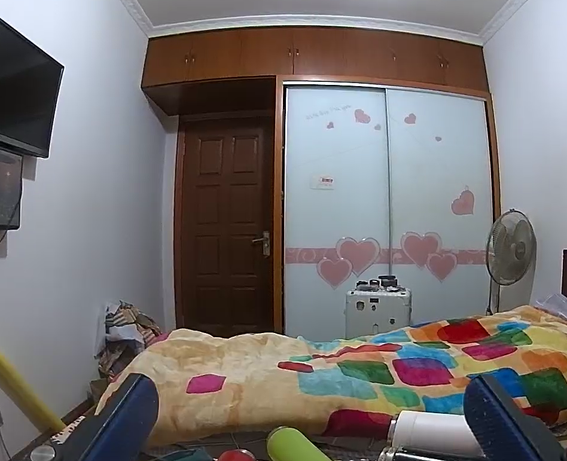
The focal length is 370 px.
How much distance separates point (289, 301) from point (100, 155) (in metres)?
1.52

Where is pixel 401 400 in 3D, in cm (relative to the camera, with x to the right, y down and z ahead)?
(27.0, 39.2, 75.5)

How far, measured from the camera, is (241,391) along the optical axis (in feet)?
2.43

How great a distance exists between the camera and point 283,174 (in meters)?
2.42

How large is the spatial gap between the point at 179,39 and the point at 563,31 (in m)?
2.56

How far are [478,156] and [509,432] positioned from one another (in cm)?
268.0

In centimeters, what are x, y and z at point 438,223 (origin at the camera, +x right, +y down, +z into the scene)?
(103.4, -6.1, 232.2)

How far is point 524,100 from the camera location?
1.86 meters

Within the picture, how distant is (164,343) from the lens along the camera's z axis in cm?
100.6

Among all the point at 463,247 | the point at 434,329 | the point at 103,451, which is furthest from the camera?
the point at 463,247

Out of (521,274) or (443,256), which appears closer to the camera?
(521,274)

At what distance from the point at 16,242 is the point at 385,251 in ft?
6.88

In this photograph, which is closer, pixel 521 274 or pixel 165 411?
pixel 165 411

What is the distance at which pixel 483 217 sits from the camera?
90.55 inches

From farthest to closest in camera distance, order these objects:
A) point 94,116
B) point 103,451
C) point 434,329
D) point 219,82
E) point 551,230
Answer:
point 219,82 → point 94,116 → point 551,230 → point 434,329 → point 103,451

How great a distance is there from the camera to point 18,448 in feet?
3.28

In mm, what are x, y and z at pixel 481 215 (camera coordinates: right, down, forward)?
(1368, -133, 2302)

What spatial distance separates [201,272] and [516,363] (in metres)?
2.55

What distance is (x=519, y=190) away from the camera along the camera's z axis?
2.03 m

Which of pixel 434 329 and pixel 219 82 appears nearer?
pixel 434 329

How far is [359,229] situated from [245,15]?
1.79 meters

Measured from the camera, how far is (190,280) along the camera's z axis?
9.910ft

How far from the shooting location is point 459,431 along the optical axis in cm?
40.0
